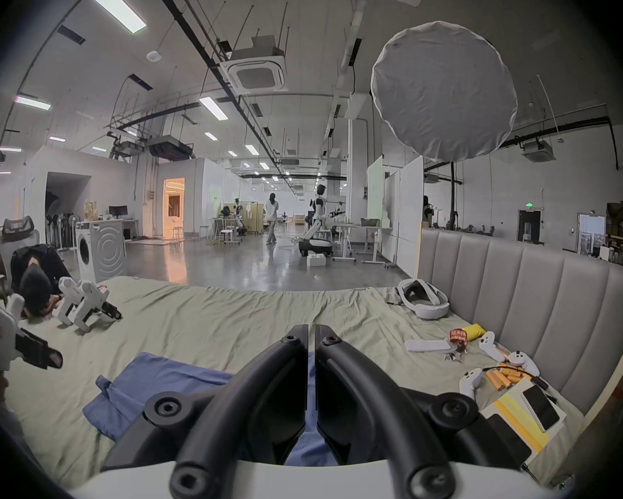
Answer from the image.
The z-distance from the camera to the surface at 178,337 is fifty-two centimetres.
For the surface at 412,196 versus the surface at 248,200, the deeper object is the surface at 248,200.
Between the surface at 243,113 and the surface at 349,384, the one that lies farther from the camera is the surface at 243,113.
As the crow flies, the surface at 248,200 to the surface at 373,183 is four hundred seventy-five centimetres.
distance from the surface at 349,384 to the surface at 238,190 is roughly seven hundred eighty-six centimetres
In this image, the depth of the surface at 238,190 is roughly seven hundred seven centimetres.
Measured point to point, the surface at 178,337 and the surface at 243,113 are five hundred fifty centimetres apart.
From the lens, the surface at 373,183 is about four hundred sixteen centimetres away.
